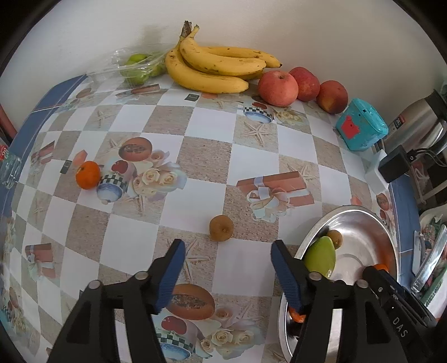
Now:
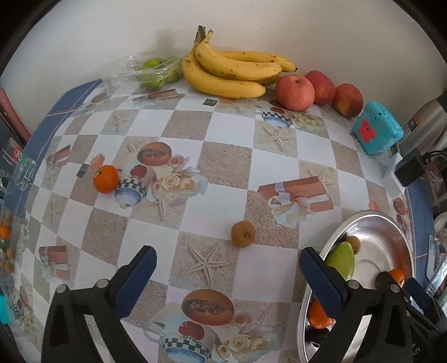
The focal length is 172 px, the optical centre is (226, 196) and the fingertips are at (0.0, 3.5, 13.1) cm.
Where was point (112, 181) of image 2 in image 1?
[94, 177]
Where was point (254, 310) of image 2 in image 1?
[234, 304]
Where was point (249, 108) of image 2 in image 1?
[231, 103]
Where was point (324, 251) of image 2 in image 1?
[303, 245]
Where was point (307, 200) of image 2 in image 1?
[287, 195]
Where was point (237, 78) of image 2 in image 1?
[220, 74]
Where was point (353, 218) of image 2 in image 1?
[333, 212]
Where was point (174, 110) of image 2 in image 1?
[156, 105]
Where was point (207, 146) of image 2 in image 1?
[187, 141]
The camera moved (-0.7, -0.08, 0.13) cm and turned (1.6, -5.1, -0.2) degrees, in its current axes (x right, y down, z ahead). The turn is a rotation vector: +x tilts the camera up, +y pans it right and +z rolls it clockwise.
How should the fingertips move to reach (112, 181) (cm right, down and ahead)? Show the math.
Same point in image 1: (94, 177)
Lens distortion: too large to triangulate
Estimated depth: about 18.1 cm
Right of the camera: about -14.4 cm
Down from the camera: about -1.9 cm
From the fingertips = (right, down, depth) - fingertips = (-14.4, -1.9, 18.1) - (0.0, 3.5, 13.1) = (-14.4, -5.4, 5.0) cm
If I closed now, would that point be between the fingertips? no
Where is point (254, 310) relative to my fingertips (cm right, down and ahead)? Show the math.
Same point in image 1: (234, 304)
Lens distortion: too large to triangulate
Estimated depth: about 14.9 cm
Right of the camera: about 2.9 cm
Down from the camera: about 11.9 cm
From the fingertips = (right, down, depth) - fingertips = (2.9, 11.9, 14.9) - (0.0, 3.5, 13.1) = (2.9, 8.4, 1.8) cm
If I closed now, would that point be between the fingertips? no
